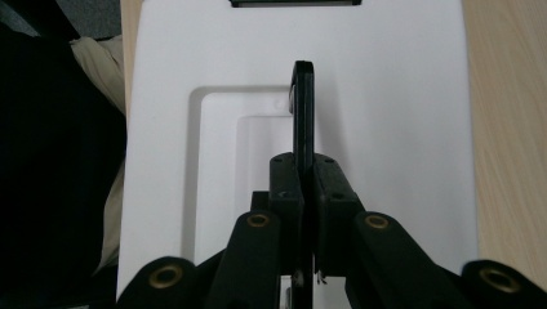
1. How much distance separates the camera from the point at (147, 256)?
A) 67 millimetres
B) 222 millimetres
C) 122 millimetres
C
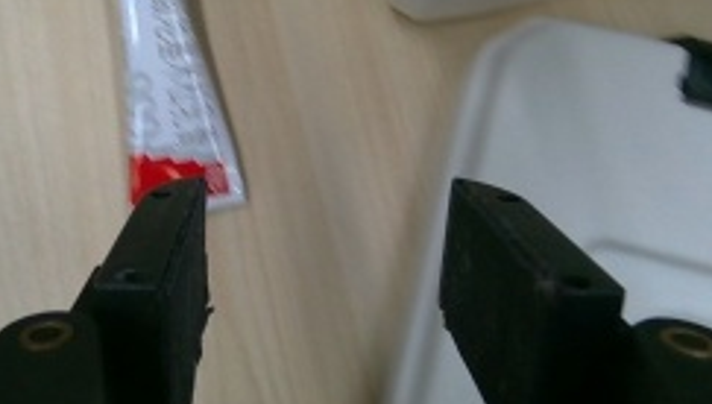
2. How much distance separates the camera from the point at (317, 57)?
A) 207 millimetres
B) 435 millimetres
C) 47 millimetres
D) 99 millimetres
A
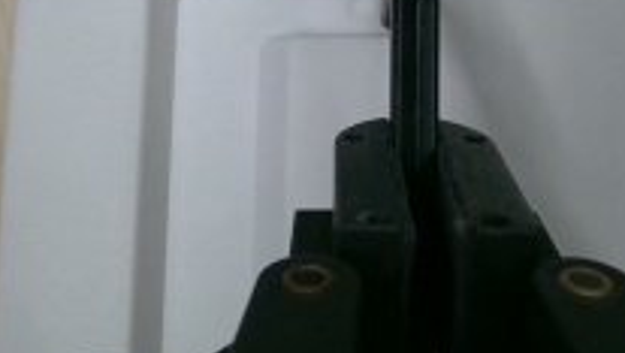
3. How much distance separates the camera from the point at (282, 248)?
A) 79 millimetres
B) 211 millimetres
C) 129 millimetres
C
